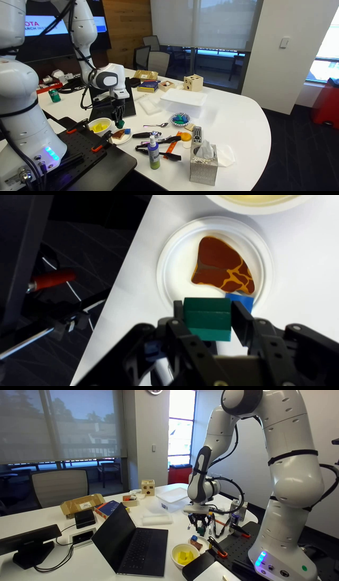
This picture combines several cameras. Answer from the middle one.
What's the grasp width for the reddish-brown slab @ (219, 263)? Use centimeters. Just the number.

6.8

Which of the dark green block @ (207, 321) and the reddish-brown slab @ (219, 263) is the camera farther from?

reddish-brown slab

